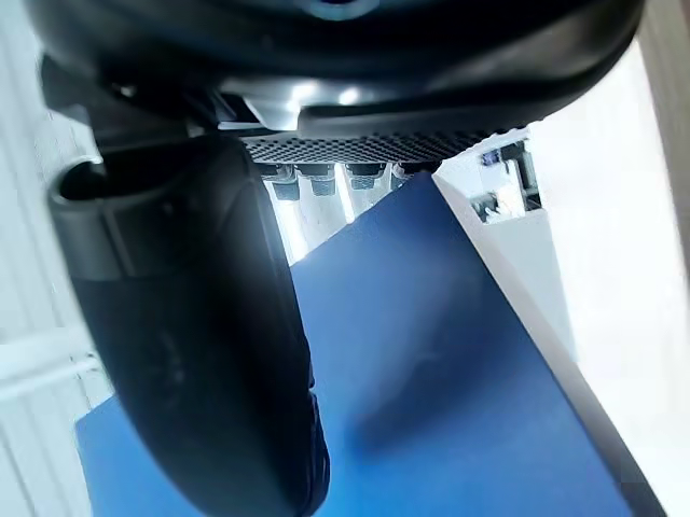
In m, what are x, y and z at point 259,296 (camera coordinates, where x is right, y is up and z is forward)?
(-0.017, -0.007, 0.060)

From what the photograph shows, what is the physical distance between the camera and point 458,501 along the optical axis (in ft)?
0.297

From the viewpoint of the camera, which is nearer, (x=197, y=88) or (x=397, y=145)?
(x=197, y=88)

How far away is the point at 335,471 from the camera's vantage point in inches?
4.01

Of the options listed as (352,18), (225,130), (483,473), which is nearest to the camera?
(352,18)

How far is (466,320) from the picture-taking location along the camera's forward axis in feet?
0.316

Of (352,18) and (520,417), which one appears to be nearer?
(352,18)

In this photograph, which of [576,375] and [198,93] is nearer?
[198,93]

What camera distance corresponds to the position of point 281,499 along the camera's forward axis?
0.072 meters

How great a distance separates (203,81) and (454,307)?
8.4 centimetres

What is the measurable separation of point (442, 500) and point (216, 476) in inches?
2.57

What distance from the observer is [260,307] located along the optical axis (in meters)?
0.060

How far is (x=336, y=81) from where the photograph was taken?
56mm

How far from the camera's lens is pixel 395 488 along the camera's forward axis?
0.098 metres

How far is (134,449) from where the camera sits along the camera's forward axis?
167 mm

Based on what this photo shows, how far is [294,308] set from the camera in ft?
0.243

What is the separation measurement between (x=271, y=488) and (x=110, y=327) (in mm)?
46

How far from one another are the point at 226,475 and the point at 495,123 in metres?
0.087

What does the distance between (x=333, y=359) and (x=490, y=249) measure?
63 millimetres

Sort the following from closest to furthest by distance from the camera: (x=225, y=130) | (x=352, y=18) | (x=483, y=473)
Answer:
(x=352, y=18)
(x=225, y=130)
(x=483, y=473)

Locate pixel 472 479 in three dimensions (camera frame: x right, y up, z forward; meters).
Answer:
(0.033, -0.060, 0.089)

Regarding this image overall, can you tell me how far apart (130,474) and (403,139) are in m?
0.209

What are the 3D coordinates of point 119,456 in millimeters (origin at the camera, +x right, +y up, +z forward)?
(-123, -105, 174)
